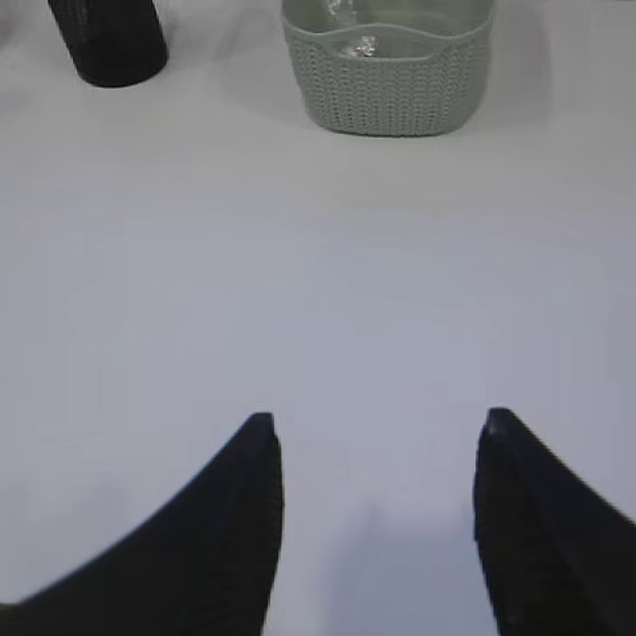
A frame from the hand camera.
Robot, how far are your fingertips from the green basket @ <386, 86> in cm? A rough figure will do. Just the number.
38
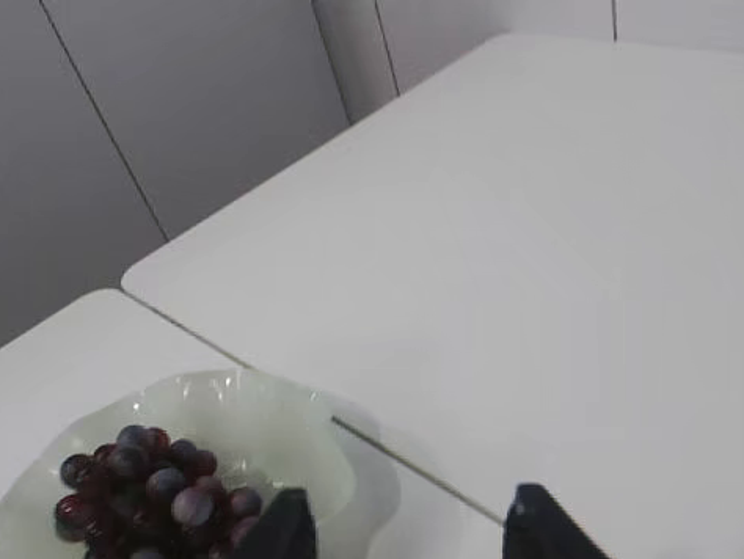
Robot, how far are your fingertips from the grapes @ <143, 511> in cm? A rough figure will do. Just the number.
29
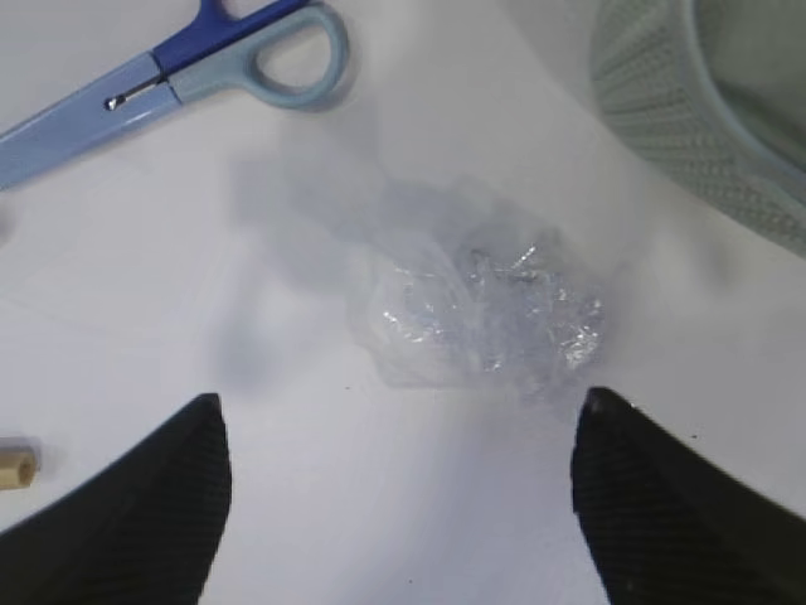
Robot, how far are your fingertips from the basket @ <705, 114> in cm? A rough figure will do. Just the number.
8
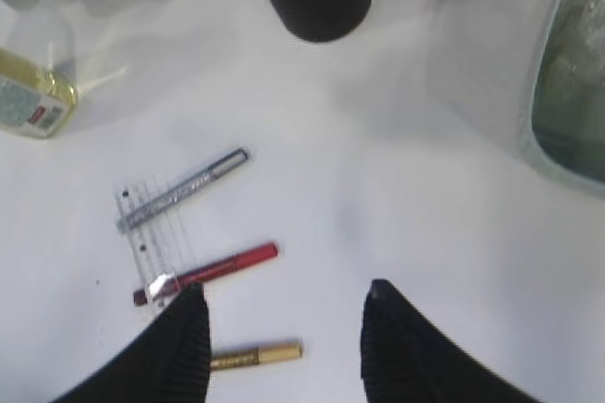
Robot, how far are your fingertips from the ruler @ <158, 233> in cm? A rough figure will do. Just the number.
32
